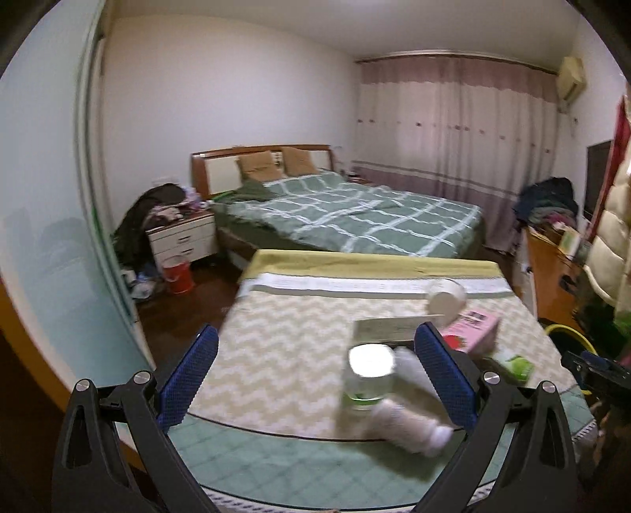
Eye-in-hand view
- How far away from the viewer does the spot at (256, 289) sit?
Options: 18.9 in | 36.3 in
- 18.9 in
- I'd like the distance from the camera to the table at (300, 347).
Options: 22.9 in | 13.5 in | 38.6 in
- 13.5 in
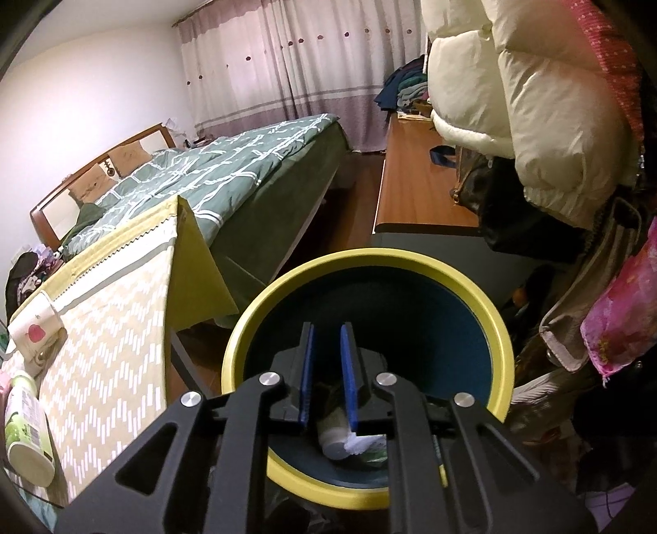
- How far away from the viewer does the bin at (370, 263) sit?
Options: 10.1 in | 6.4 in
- 10.1 in
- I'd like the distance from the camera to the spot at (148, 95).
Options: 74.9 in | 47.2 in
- 74.9 in
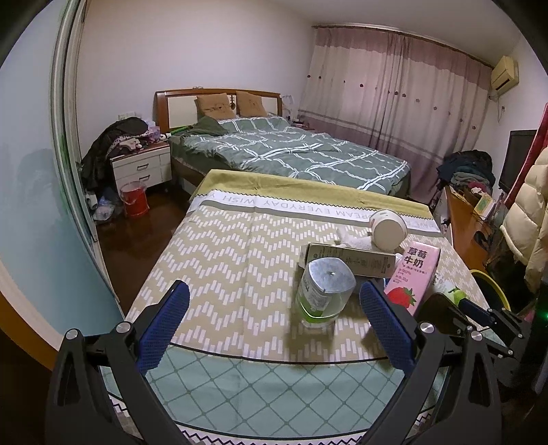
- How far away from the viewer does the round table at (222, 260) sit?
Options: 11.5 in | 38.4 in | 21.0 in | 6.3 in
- 11.5 in
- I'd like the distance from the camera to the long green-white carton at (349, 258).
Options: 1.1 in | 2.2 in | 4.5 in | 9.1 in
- 9.1 in
